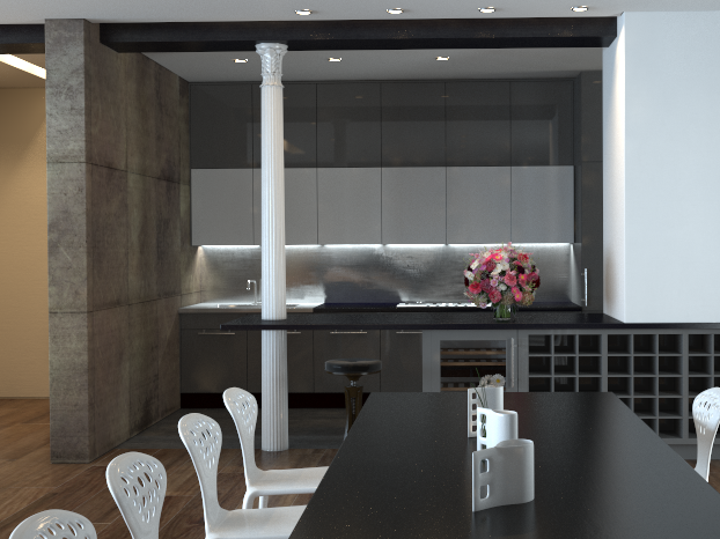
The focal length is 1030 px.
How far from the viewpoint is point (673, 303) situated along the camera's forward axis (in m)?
6.69

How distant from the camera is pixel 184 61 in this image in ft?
28.3

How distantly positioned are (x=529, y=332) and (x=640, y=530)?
14.0ft

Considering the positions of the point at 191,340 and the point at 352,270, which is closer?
the point at 191,340

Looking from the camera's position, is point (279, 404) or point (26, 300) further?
point (26, 300)

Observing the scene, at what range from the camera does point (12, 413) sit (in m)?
9.25

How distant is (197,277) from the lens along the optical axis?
32.7 ft

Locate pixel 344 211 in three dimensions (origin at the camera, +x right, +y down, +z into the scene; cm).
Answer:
(-14, -54, 957)

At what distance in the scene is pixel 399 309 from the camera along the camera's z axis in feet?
29.9

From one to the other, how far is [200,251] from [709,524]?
25.9 feet

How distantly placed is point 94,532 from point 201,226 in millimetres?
7186

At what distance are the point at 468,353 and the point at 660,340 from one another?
138 centimetres

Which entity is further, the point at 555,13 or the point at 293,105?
the point at 293,105

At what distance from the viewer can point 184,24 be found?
724 centimetres

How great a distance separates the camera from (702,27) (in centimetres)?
663

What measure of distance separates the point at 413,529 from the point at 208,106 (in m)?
7.50

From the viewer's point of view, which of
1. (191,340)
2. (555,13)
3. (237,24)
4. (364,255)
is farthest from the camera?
(364,255)

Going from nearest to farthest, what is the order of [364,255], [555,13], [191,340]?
1. [555,13]
2. [191,340]
3. [364,255]

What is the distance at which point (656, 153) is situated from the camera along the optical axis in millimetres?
6679

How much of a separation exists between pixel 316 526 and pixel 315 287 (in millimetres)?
7313

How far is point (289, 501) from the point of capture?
5922mm

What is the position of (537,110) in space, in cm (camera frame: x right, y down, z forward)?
(164, -147, 938)

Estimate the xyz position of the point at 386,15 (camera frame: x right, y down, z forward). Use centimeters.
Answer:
(18, -170, 684)
